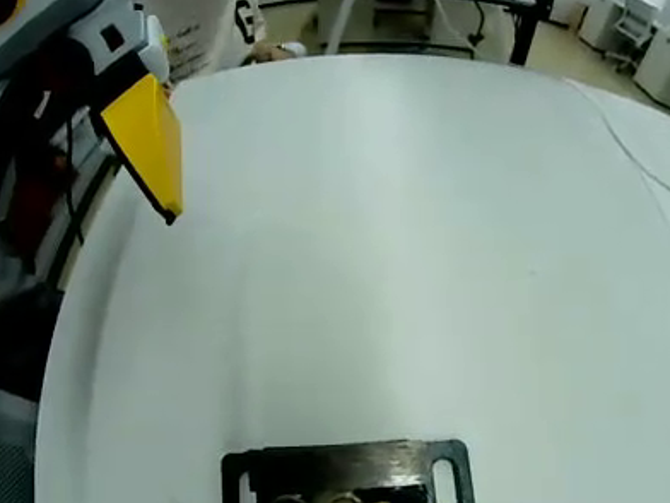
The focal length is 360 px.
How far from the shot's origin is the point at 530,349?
7.84 inches

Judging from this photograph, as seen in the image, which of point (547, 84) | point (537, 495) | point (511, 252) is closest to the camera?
point (537, 495)

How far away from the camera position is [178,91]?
463mm

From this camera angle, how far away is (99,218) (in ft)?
1.025

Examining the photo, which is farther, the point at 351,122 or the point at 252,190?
the point at 351,122

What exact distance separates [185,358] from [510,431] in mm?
206

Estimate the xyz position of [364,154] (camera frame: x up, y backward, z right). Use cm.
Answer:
(8.8, -32.0, 2.4)

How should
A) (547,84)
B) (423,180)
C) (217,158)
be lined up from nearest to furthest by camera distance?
(423,180), (217,158), (547,84)

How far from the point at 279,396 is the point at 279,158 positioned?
213 mm

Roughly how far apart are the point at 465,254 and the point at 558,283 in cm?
7.3

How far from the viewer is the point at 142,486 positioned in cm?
16.5

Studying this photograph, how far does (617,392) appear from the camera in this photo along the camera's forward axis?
0.173 m

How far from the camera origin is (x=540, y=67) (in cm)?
230.3

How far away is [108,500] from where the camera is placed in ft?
0.522

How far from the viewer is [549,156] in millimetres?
320

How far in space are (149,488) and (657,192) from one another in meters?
0.546

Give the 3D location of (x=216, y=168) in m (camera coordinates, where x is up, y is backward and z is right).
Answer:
(0.082, -0.328, -0.113)

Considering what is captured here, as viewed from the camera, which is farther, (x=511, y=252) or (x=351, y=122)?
(x=351, y=122)

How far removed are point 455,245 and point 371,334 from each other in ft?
0.305

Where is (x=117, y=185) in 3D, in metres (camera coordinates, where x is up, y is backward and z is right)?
(0.083, -0.340, -0.236)

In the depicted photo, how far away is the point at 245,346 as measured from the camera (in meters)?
0.216

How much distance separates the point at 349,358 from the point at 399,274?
6.7 centimetres

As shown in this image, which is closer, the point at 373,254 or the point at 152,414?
the point at 152,414
